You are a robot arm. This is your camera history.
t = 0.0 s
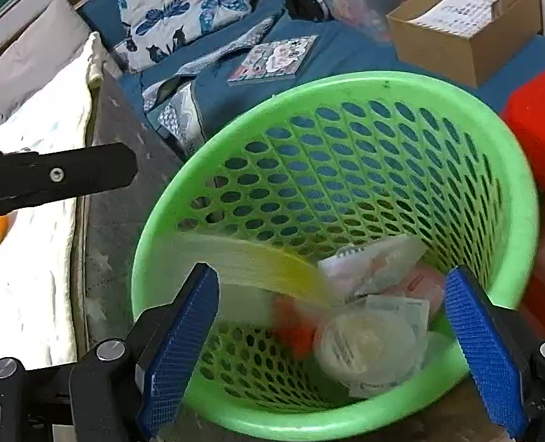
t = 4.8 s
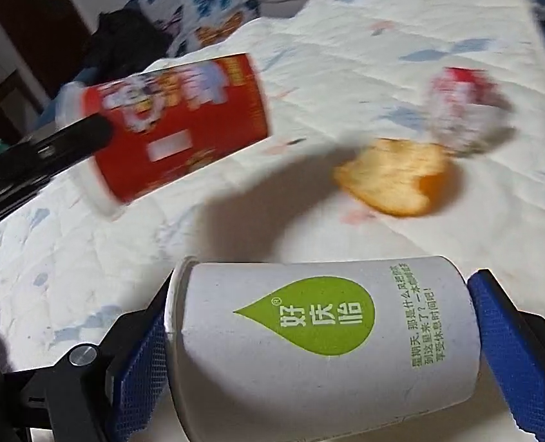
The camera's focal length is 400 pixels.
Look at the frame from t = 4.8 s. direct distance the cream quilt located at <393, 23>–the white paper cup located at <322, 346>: 40.3 cm
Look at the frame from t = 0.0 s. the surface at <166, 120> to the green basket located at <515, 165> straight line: 100.2 cm
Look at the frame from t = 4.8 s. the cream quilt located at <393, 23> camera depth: 38.8 cm
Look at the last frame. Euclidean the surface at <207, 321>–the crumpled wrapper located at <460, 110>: 19.4 cm
